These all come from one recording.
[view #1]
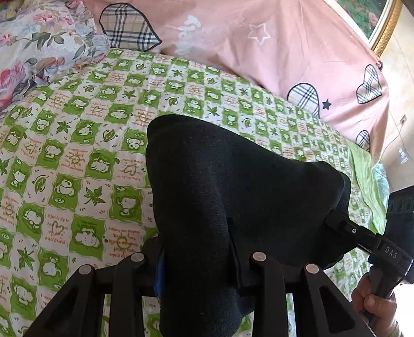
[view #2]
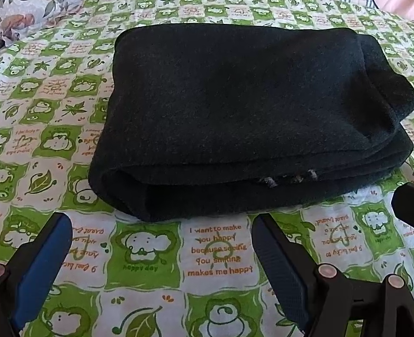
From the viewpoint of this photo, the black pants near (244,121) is fourteen centimetres away.
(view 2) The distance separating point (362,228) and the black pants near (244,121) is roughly eleven centimetres.
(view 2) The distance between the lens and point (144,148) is twelve centimetres.
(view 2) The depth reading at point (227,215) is sixteen centimetres.
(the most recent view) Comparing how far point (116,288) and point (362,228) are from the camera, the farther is point (362,228).
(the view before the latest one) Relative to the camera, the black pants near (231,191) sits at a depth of twelve centimetres.
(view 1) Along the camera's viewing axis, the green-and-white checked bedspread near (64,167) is seventeen centimetres out.
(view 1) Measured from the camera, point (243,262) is eight centimetres away.
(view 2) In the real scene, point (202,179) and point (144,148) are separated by three centimetres, point to point.
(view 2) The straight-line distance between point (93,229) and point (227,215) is eight centimetres.
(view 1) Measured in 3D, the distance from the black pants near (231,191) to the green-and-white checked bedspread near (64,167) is twenty centimetres.
